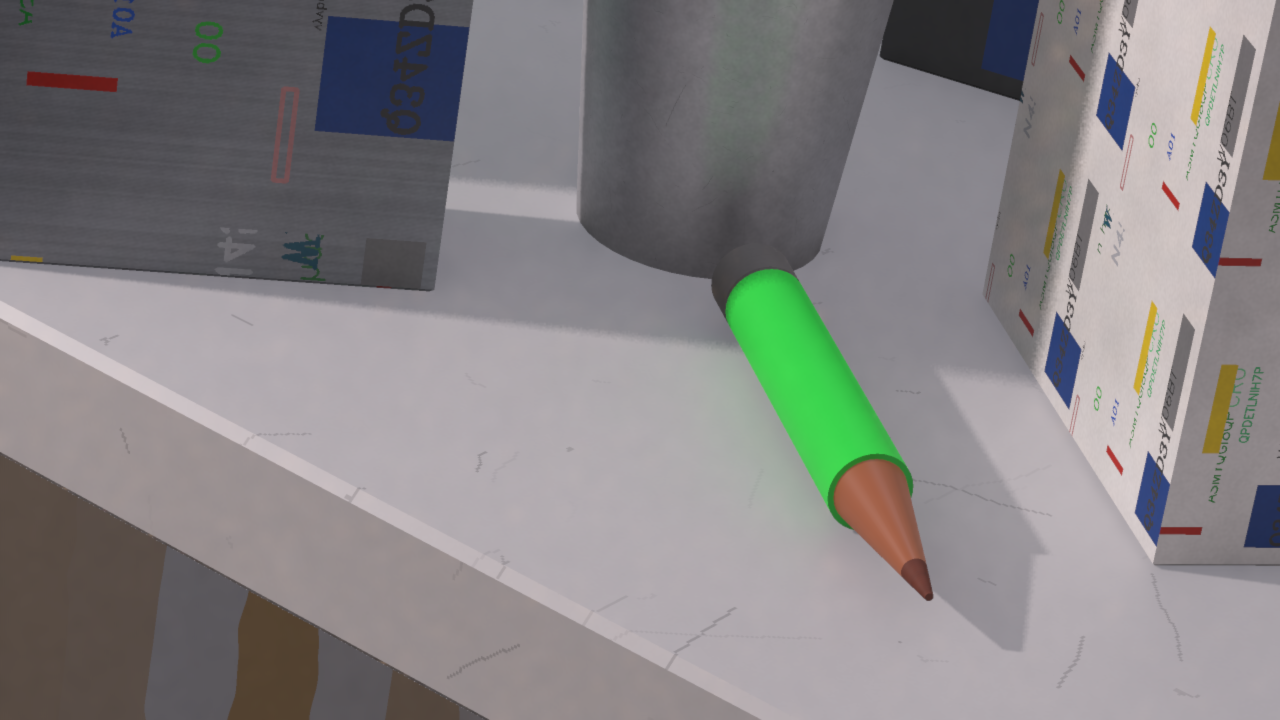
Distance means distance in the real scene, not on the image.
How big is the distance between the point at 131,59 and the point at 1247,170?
0.201 metres

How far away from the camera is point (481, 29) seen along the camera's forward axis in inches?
38.76

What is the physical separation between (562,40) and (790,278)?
0.450 ft

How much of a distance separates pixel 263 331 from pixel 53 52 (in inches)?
2.44

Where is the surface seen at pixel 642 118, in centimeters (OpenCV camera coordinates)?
(0.0, -4.5, 88.1)

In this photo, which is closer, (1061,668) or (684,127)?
(1061,668)

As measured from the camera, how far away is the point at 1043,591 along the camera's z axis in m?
0.806

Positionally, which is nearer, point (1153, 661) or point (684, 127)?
point (1153, 661)

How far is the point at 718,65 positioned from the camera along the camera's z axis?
0.870 metres

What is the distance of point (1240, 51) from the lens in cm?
78.4

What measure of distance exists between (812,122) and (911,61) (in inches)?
4.68

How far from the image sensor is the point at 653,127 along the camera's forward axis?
0.881 meters

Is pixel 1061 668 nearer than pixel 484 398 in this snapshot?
Yes

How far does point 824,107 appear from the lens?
882 millimetres

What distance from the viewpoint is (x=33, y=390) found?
84.5cm

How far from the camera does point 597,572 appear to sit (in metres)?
0.790

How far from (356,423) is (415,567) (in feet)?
0.122

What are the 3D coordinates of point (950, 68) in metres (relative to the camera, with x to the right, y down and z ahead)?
(0.065, -0.061, 0.993)

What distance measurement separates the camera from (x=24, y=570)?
73.55 inches

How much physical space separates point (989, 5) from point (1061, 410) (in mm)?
148

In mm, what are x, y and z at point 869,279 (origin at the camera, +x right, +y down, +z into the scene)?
(44, -15, 904)
